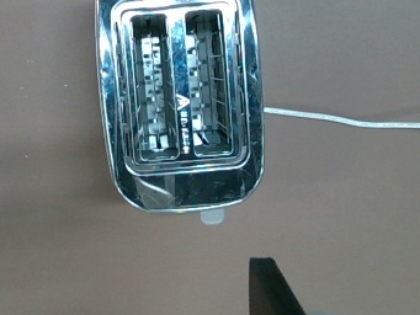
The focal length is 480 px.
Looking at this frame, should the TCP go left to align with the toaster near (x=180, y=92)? No.
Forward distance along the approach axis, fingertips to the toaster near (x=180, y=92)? Approximately 298 mm.
